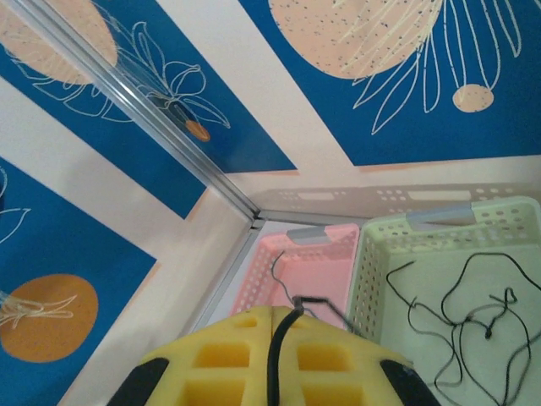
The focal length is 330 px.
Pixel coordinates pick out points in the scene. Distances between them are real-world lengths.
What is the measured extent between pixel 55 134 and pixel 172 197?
25.8 cm

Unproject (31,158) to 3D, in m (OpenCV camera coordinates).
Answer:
(-0.422, -0.079, 0.585)

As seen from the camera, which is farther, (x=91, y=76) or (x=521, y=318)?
(x=91, y=76)

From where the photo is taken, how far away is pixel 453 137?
0.379 m

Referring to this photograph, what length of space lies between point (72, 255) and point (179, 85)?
0.380 meters

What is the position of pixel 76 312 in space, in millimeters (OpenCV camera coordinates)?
(-372, 212, 637)

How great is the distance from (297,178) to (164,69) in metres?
0.302

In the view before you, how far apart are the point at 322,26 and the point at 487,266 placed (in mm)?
357

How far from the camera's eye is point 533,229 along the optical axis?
380 mm

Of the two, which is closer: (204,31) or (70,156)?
(204,31)

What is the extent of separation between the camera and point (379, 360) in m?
0.063

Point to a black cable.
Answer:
[279, 342]

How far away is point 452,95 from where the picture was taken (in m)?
0.336

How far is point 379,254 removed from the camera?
0.498 m

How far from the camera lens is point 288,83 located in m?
0.438

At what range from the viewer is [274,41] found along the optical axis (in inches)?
15.44

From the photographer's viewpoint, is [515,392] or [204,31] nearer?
[515,392]

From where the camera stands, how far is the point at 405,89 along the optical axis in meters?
0.358
